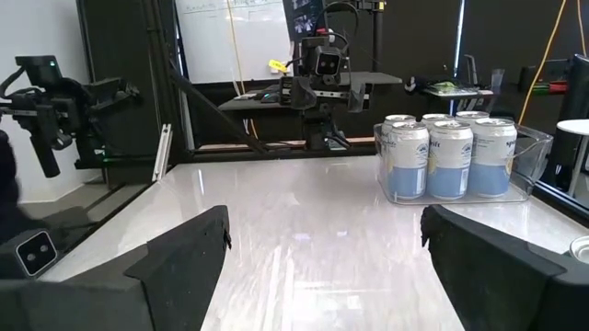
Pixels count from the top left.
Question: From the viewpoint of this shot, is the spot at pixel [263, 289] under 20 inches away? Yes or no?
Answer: yes

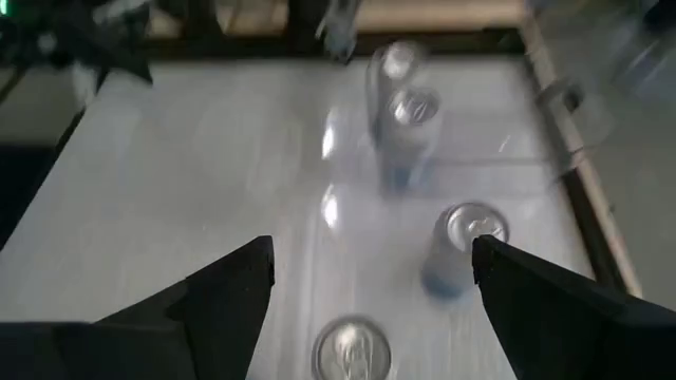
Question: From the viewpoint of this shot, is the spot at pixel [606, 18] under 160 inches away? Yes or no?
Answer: yes

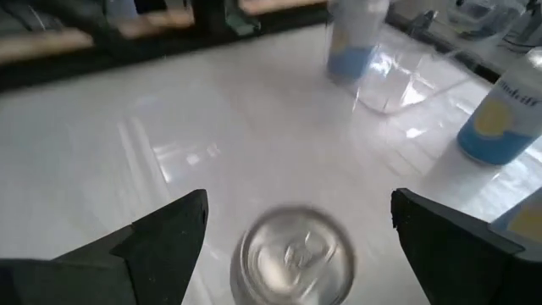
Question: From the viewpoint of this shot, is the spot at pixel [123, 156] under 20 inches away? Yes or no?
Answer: yes

